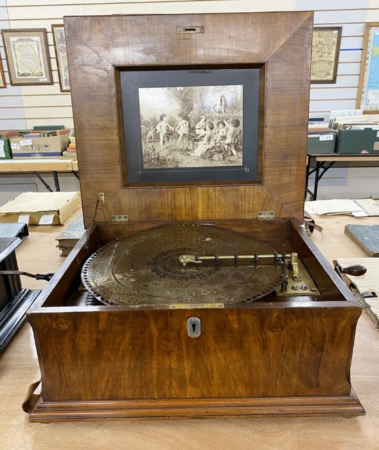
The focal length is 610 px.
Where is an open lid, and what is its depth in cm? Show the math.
Pixel: (174, 106)
Edges: (74, 112), (307, 116)
Span in the image = √((307 − 74)² + (116 − 112)²) = 233 px
Real span ≈ 51.9 cm
Distance from the camera = focal length × real span / span in the image = 610 × 51.9 / 233 = 135.9 cm
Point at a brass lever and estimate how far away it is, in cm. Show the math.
Pixel: (237, 257)
Edges: (179, 258), (296, 258)
Span in the image = 296 − 179 = 117 px
Real span ≈ 22.8 cm
Distance from the camera = focal length × real span / span in the image = 610 × 22.8 / 117 = 118.9 cm
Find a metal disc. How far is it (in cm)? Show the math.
Pixel: (176, 281)
Edges: (81, 272), (284, 266)
Span in the image = √((284 − 81)² + (272 − 266)²) = 203 px
Real span ≈ 38.9 cm
Distance from the camera = focal length × real span / span in the image = 610 × 38.9 / 203 = 116.9 cm
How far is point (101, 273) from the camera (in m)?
1.15
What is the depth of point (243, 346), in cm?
101.0
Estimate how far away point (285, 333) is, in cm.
100.3
